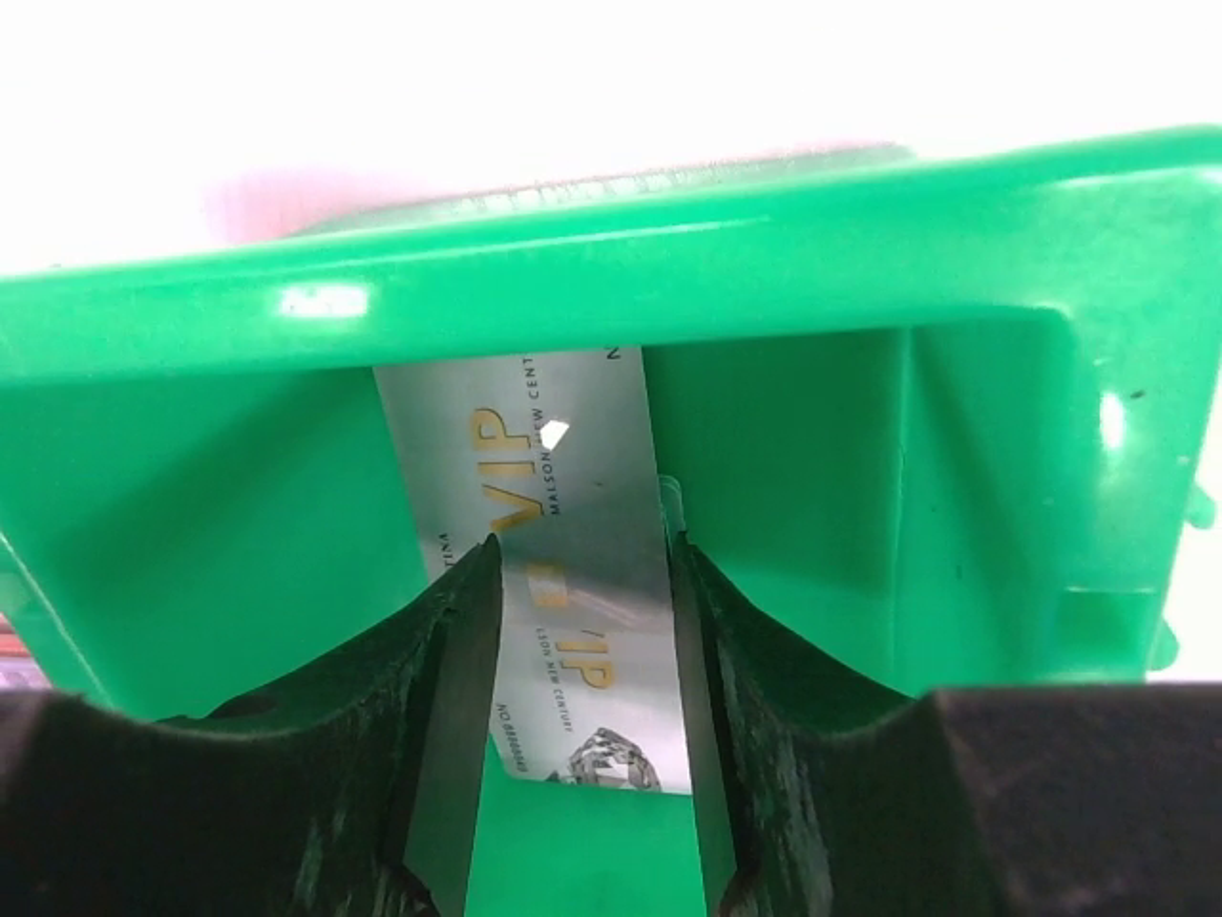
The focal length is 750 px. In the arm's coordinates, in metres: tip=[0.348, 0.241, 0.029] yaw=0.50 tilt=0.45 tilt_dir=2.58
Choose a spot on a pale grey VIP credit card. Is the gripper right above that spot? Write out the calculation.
Pale grey VIP credit card: at (527, 447)
Where the gripper would land: (594, 541)
Offset right in the picture ≈ -0.013 m
Offset up in the picture ≈ 0.021 m
Picture right, in the arm's axes = (cos(yaw), sin(yaw)) = (cos(0.50), sin(0.50)) = (0.878, 0.479)
Picture up, in the arm's axes = (-sin(yaw), cos(yaw)) = (-0.479, 0.878)
Move = offset right × picture right + offset up × picture up = -0.013 × (0.878, 0.479) + 0.021 × (-0.479, 0.878) = (-0.021, 0.012) m
Target = tip + move = (0.348, 0.241) + (-0.021, 0.012) = (0.327, 0.253) m
Length of the move = √((-0.021)² + 0.012²) = 0.024 m
Lined up (within 0.02 m)? 0.024 ≥ 0.02, so no
